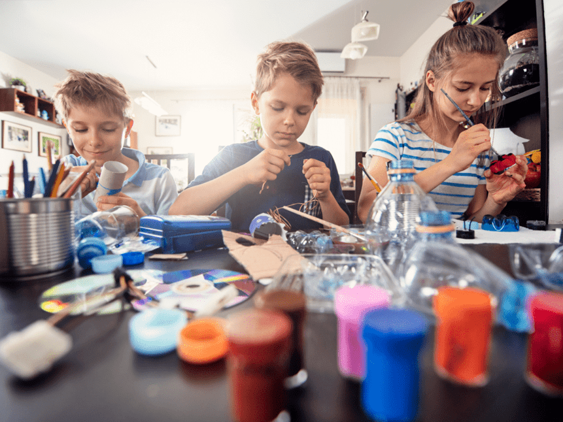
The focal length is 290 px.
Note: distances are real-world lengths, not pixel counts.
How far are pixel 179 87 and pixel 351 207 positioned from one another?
4062 millimetres

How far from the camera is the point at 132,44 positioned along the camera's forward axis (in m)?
3.46

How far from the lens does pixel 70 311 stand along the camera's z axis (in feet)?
0.99

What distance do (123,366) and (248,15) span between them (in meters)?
3.44

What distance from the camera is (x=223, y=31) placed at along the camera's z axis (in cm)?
325

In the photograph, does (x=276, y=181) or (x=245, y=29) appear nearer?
(x=276, y=181)

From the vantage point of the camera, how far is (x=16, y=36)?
326 cm

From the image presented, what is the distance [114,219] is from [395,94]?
4.27 metres

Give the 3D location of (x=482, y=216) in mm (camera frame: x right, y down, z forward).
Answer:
(795, 22, 1143)

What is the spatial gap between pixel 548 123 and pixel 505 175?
1.03 feet

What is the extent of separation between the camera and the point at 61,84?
114 cm

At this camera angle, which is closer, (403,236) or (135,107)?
(403,236)

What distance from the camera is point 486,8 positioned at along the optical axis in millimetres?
1303

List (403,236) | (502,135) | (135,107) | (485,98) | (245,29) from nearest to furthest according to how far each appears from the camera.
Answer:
(403,236), (485,98), (502,135), (245,29), (135,107)

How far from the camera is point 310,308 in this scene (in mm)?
296

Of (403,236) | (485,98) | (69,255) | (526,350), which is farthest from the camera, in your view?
(485,98)

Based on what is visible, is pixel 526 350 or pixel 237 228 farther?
pixel 237 228

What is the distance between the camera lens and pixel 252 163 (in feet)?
3.01

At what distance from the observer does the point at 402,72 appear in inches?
162

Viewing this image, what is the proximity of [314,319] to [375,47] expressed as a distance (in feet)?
14.3

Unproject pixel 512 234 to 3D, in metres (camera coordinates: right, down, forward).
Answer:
(0.60, 0.06, 0.75)

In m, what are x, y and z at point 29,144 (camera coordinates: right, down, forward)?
(-3.32, -0.88, 3.98)

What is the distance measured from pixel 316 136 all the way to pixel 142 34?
96.3 inches
